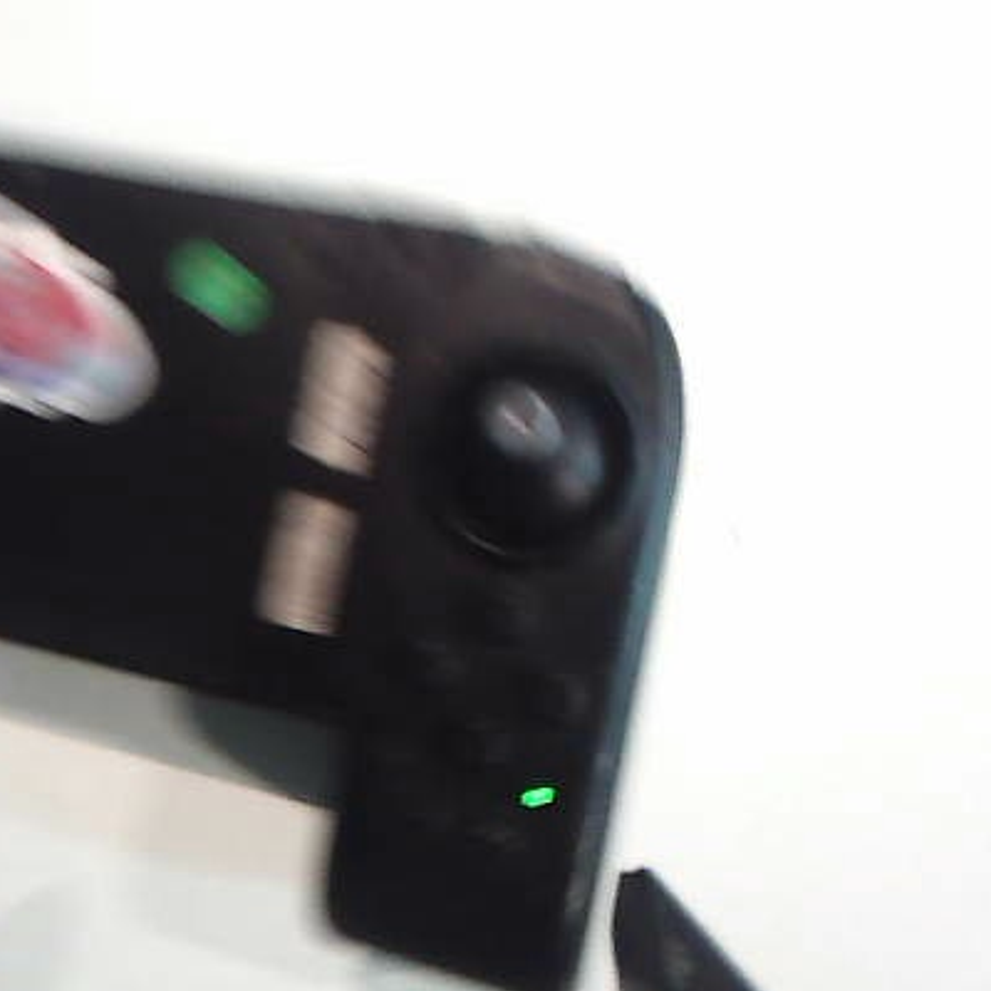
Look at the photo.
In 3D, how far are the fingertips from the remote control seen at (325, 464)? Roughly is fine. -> 0.09 m
